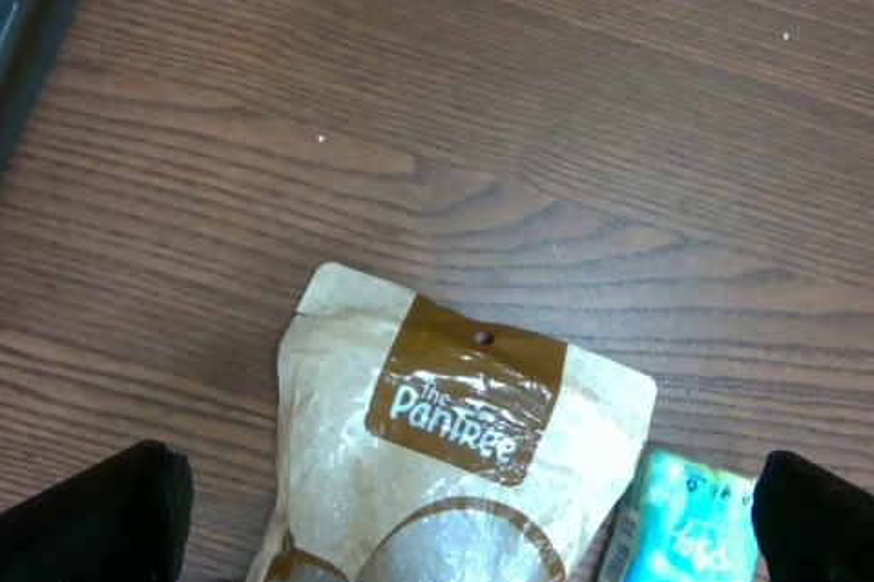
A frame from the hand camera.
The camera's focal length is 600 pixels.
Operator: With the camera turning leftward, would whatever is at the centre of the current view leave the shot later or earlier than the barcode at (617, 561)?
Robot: later
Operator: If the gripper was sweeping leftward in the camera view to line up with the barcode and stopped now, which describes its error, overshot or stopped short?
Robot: overshot
